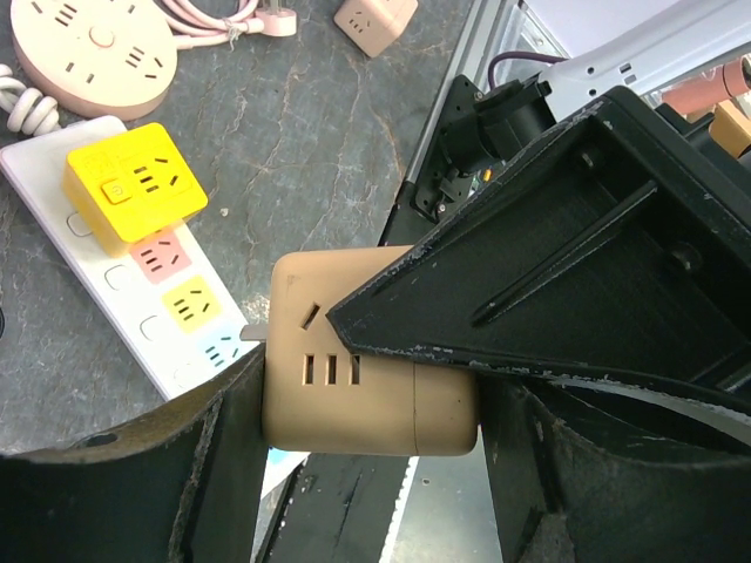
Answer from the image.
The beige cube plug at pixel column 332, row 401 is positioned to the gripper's left.
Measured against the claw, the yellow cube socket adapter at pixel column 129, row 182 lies left.
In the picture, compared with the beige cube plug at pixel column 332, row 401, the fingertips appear higher.
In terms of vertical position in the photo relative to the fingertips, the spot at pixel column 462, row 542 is further down.
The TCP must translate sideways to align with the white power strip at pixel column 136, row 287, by 7 inches to the left.
